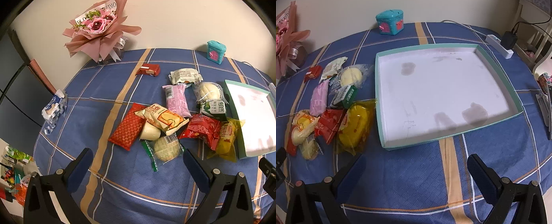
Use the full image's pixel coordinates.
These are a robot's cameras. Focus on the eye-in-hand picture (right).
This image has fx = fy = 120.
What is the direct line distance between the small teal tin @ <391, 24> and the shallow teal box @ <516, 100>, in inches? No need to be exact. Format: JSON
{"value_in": 17}
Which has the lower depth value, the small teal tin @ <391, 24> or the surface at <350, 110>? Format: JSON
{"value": "surface at <350, 110>"}
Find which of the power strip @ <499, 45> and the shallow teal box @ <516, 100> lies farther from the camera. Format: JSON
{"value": "power strip"}
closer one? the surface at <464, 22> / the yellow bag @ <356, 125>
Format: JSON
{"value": "yellow bag @ <356, 125>"}
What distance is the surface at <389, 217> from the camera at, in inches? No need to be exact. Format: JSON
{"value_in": 5}
